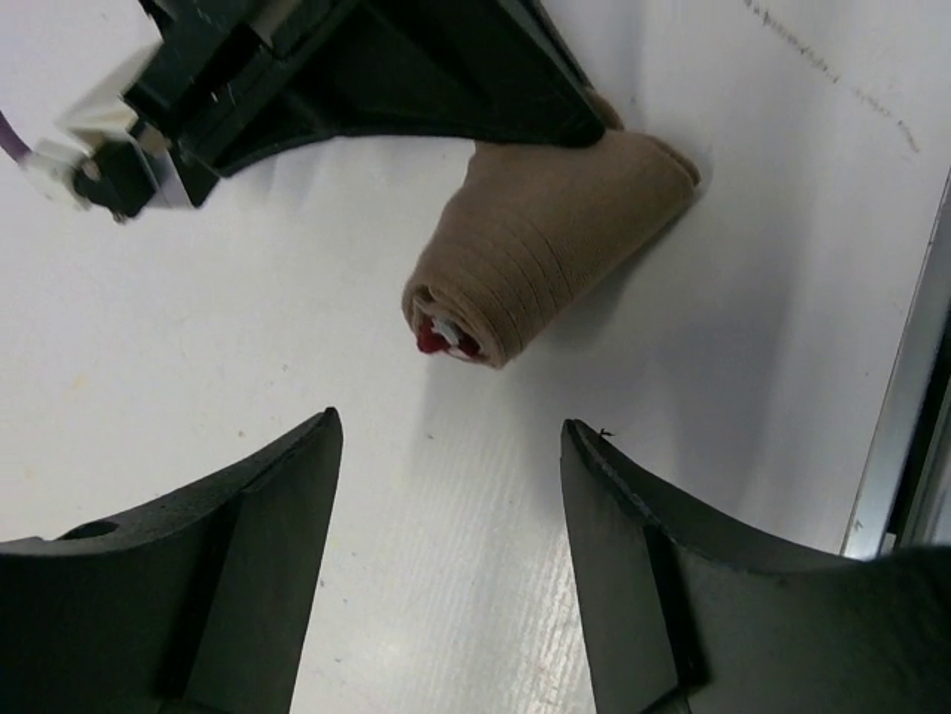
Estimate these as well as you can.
The length of the tan-brown knit sock is about 88 mm.
The tan-brown knit sock is at a depth of 156 mm.
